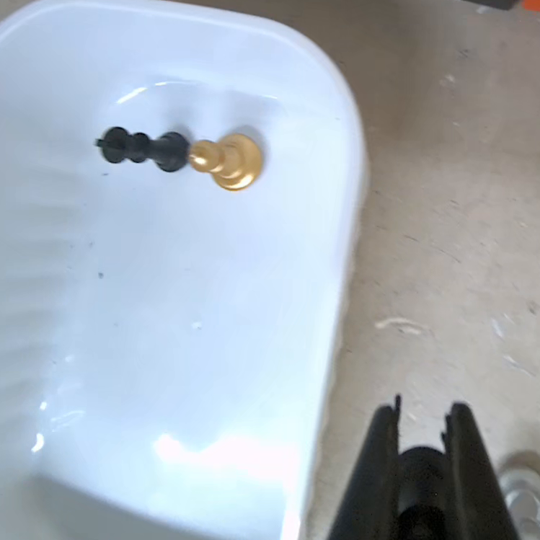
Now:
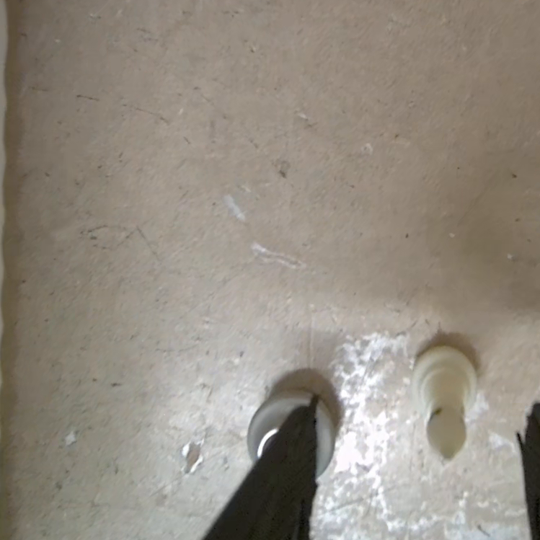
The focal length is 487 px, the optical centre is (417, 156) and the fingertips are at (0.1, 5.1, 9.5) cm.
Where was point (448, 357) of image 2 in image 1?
out of view
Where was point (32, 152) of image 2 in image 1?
[370, 267]
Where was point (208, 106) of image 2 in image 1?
[488, 257]
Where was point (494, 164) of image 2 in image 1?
out of view
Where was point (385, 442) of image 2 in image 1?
out of view
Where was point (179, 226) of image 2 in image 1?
[458, 333]
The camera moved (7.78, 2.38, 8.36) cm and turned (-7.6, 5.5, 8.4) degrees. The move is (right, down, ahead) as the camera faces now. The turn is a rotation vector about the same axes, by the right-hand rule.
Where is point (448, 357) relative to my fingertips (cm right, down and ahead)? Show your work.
In image 1: out of view, so can't triangulate
Depth ≈ 14.2 cm
Right of the camera ≈ 0.9 cm
Down from the camera ≈ 5.5 cm
From the fingertips = (right, down, depth) − fingertips = (0.9, 5.5, 14.2) − (0.1, 5.1, 9.5) = (0.8, 0.4, 4.7) cm
Would closing now pinch that exact spot? no
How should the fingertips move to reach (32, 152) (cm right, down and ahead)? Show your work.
In image 1: (370, 267)
Lens distortion: small
Corrected for the turn = (370, 267) rotated by (7.6, -5.5, -8.4) degrees = (336, 211)
Disparity in x = 336 − 32 = 304 px
Pixels from centre = 336 − 417 = -81 px
Depth = (focal length × move right − pixels from centre × move ahead) / disparity = (487 × 7.78 − (-81) × 8.36) / 304 = (3788.86 − (-677.16)) / 304 = 4466.02 / 304 = 14.7 cm
Right of the camera = (x − centre x) × depth / focal length = (32 − 417) × 14.7 / 487 = -11.6 cm
Down from the camera = (y − centre y) × depth / focal length = (152 − 156) × 14.7 / 487 = -0.1 cm
From the fingertips = (right, down, depth) − fingertips = (-11.6, -0.1, 14.7) − (0.1, 5.1, 9.5) = (-11.7, -5.2, 5.2) cm
Would closing now pinch that exact spot? no
